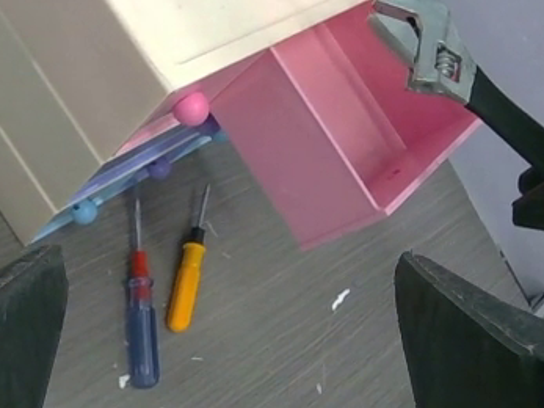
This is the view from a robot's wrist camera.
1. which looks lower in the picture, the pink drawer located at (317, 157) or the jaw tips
The jaw tips
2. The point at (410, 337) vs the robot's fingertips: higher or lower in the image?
Lower
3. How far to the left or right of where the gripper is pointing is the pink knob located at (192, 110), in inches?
Left: 0.9 in
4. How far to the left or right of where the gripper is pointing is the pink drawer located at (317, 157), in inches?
Right: 1.7 in
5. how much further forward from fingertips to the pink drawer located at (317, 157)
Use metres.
About 0.146 m
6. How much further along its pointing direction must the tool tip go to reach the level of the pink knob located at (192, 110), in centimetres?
About 15.2 cm
